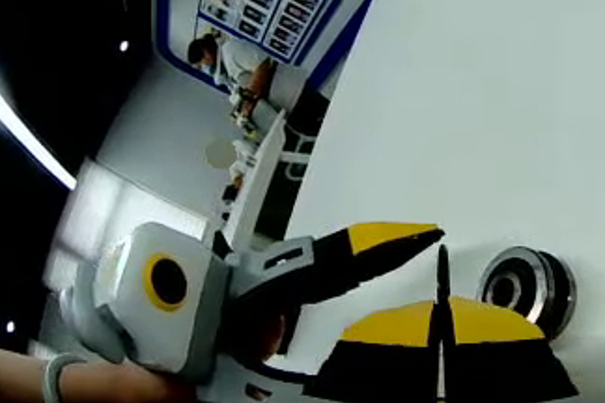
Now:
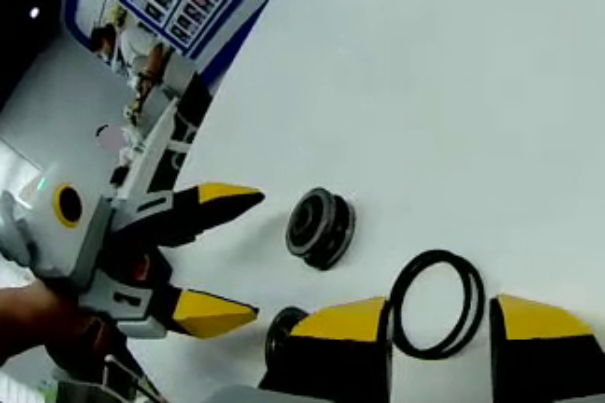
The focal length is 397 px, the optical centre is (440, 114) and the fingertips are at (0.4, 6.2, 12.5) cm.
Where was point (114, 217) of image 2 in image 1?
[233, 278]
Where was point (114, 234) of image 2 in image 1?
[236, 300]
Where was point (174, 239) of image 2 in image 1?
[321, 295]
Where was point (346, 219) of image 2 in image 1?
[567, 285]
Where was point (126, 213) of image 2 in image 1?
[248, 272]
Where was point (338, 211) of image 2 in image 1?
[557, 277]
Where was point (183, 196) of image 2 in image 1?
[327, 244]
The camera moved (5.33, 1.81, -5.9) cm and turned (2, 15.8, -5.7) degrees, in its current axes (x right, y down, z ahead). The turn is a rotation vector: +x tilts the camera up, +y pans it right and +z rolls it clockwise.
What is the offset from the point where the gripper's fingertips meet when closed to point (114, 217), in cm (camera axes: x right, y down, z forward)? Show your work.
Same point in image 1: (233, 278)
Lens distortion: large, but it mostly cancels out here
With the camera's turn undone = (233, 278) rotated by (-2, -15.8, 5.7) degrees = (38, 301)
Disparity in y = 301 − 217 = 84 px
Pixels from centre = 301 − 114 = 187 px
Depth = (focal length × move down − pixels from centre × move ahead) / disparity = (397 × 1.81 − 187 × (-5.9)) / 84 = (718.57 − (-1103.3)) / 84 = 1821.87 / 84 = 21.7 cm
Right of the camera ≈ -24.6 cm
Down from the camera ≈ 7.8 cm
Offset = (right, down, depth) − fingertips = (-24.6, 7.8, 21.7) − (0.4, 6.2, 12.5) = (-25.0, 1.6, 9.2) cm
Between the fingers? no
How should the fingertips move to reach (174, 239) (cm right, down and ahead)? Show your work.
Same point in image 1: (321, 295)
Lens distortion: large, but it mostly cancels out here
With the camera's turn undone = (321, 295) rotated by (-2, -15.8, 5.7) degrees = (161, 319)
Disparity in y = 319 − 239 = 80 px
Pixels from centre = 319 − 114 = 205 px
Depth = (focal length × move down − pixels from centre × move ahead) / disparity = (397 × 1.81 − 205 × (-5.9)) / 80 = (718.57 − (-1209.5)) / 80 = 1928.07 / 80 = 24.1 cm
Right of the camera ≈ -20.2 cm
Down from the camera ≈ 9.6 cm
Offset = (right, down, depth) − fingertips = (-20.2, 9.6, 24.1) − (0.4, 6.2, 12.5) = (-20.6, 3.4, 11.6) cm
Between the fingers? no
